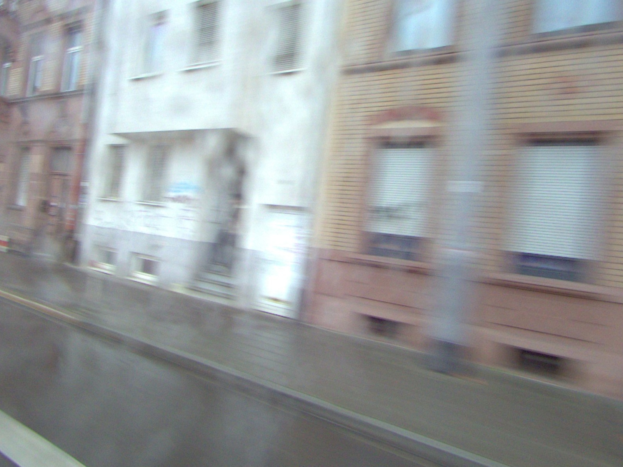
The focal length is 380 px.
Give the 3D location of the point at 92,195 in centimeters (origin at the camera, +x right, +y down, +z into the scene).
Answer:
(-609, -100, 1036)

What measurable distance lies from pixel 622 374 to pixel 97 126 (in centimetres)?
1220

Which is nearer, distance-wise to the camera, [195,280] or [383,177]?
[383,177]

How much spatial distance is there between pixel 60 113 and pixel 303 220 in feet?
29.7

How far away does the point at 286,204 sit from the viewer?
748 cm

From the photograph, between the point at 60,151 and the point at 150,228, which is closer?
the point at 150,228

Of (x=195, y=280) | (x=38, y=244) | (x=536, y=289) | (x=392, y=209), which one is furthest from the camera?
(x=38, y=244)

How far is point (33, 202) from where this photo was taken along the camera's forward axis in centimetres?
1177

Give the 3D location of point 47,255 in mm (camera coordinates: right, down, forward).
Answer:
(-8300, 650, 11626)

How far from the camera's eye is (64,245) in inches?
412

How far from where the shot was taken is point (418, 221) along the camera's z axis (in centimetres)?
652

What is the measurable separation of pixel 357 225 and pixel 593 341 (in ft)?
11.8

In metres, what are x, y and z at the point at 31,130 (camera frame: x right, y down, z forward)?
(-9.22, -3.25, 12.25)

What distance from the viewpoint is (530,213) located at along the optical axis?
229 inches

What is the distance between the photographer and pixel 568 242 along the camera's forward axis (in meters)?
5.58

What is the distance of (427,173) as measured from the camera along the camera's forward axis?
6520 mm

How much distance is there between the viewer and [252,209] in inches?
308

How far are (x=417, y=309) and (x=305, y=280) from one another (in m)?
2.07

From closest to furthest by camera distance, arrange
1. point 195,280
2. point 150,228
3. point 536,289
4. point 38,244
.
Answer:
1. point 536,289
2. point 195,280
3. point 150,228
4. point 38,244

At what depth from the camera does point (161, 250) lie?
8.93 metres

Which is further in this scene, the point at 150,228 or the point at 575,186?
the point at 150,228

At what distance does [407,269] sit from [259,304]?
3.08 meters

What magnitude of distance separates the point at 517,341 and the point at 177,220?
23.1ft
